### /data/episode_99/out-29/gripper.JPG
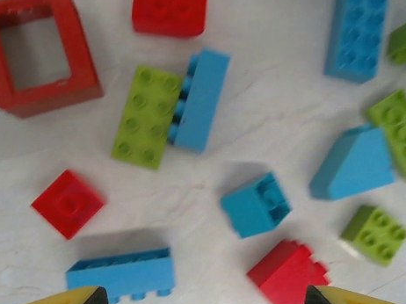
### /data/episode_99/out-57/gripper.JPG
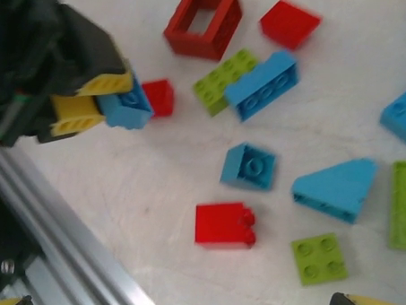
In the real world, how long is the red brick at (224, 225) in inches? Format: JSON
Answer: {"value_in": 1.9}
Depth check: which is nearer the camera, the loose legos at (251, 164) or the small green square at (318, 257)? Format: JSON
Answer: {"value": "small green square"}
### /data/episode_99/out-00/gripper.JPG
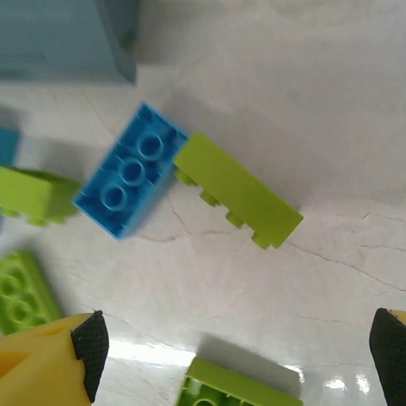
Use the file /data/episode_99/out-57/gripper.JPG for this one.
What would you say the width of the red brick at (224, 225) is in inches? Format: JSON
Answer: {"value_in": 1.2}
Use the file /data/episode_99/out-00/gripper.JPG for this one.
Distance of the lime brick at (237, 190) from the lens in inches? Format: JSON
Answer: {"value_in": 5.9}
